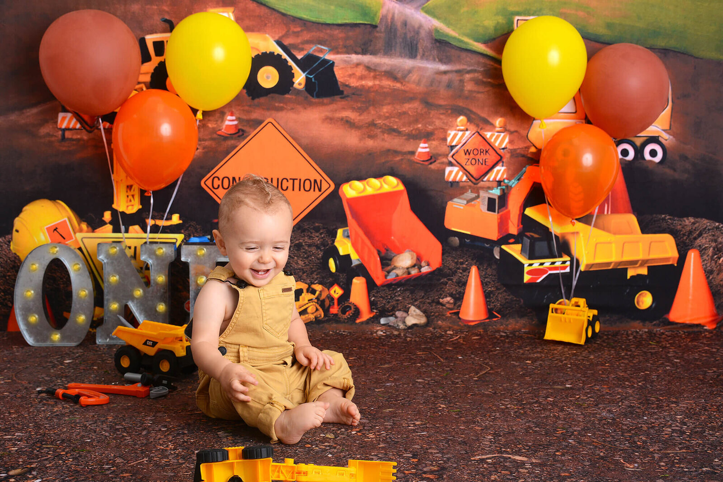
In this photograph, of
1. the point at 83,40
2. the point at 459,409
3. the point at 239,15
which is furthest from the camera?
the point at 239,15

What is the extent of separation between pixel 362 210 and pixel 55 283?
5.22 feet

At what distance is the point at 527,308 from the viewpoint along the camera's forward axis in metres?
3.05

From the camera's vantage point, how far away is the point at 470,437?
172 cm

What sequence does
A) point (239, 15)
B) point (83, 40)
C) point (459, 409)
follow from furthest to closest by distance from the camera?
point (239, 15)
point (83, 40)
point (459, 409)

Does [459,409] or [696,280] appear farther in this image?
[696,280]

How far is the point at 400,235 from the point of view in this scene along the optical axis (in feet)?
9.89

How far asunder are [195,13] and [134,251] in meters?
1.20

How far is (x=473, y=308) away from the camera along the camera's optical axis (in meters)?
3.03

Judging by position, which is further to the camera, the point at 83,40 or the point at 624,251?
the point at 624,251

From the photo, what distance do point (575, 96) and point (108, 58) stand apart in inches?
89.3

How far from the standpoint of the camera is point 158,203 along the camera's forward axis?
2.88 m

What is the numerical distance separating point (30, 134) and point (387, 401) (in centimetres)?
219

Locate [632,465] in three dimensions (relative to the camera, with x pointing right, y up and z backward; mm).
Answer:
(741, -611, -1549)

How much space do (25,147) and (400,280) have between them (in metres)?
2.00

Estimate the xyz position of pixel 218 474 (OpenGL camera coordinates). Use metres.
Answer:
(-0.31, -0.51, -1.24)

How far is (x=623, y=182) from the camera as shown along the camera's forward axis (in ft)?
10.1

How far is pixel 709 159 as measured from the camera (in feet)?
10.1

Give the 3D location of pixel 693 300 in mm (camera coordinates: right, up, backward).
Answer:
(1803, -325, -3082)

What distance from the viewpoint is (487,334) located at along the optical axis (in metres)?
2.95

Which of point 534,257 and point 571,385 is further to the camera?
point 534,257

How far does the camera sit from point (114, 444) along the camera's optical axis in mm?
1641

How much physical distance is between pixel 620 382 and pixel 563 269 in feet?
2.96
